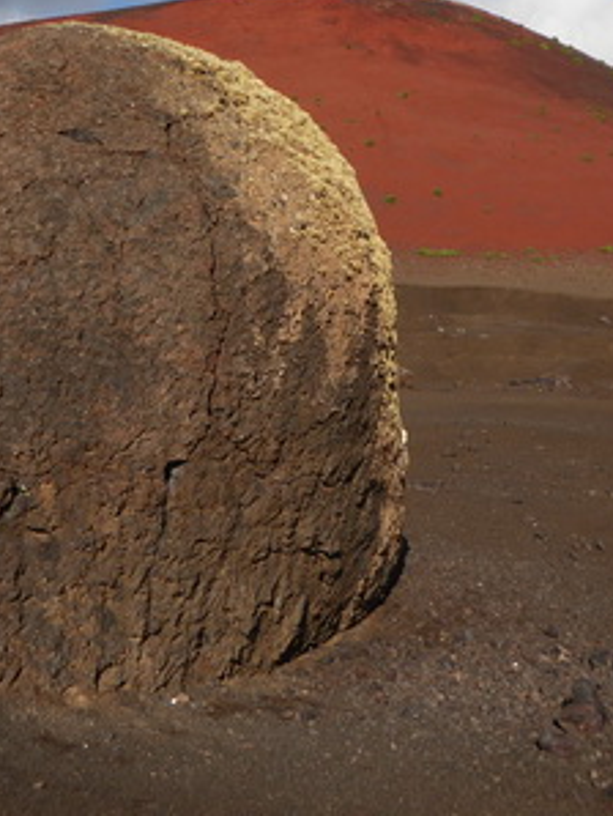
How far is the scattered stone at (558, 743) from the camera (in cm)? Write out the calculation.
Opposite edges: (537, 736), (577, 752)
True span: about 14.0 cm
Apparent span = sqrt((577 - 537)^2 + (752 - 736)^2) = 43 px
Focal length: about 950 px
Depth = focal length * true span / apparent span = 950 * 14.0 / 43 = 309.3 cm
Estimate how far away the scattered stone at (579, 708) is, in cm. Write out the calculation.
Opposite edges: (555, 717), (608, 717)
True span: about 18.4 cm
Apparent span = 608 - 555 = 53 px
Depth = focal length * true span / apparent span = 950 * 18.4 / 53 = 329.8 cm
